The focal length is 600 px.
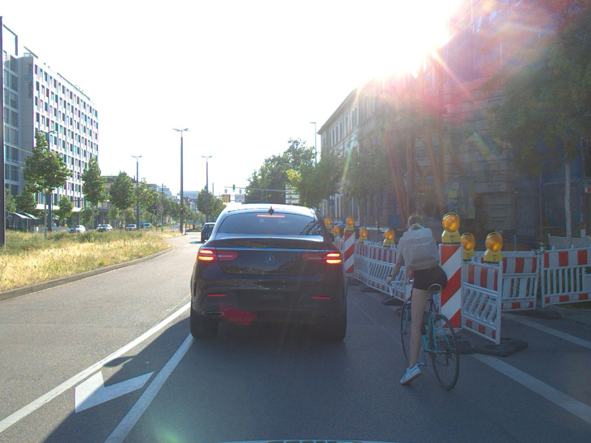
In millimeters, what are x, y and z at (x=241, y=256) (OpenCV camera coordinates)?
(-634, 389, 7017)

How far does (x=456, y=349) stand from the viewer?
227 inches

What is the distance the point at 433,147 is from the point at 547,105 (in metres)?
5.78

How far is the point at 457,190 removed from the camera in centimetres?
1505

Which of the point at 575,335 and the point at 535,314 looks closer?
the point at 575,335

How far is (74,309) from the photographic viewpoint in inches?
396

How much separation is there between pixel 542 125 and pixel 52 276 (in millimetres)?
11175

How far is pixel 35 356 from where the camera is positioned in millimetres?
6597

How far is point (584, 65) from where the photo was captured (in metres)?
11.7

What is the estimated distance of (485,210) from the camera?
1652 centimetres

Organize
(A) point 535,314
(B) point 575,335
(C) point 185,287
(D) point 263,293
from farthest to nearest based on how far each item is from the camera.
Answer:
(C) point 185,287 > (A) point 535,314 > (B) point 575,335 > (D) point 263,293

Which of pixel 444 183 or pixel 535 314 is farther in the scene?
pixel 444 183

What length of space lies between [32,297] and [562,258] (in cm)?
978

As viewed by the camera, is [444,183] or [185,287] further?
[444,183]

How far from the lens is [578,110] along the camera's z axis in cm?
1112

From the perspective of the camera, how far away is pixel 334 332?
7.71 m

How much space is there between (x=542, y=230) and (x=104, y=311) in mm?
16351

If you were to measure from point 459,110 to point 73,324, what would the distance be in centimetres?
1247

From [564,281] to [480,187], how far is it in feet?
18.8

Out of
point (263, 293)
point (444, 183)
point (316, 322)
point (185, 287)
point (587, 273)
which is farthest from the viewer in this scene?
point (444, 183)

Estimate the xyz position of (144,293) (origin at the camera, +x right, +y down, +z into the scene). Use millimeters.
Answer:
(-3118, 1418, 12286)

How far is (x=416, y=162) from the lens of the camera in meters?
15.9

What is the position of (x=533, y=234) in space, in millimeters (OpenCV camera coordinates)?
(8454, 440, 21503)
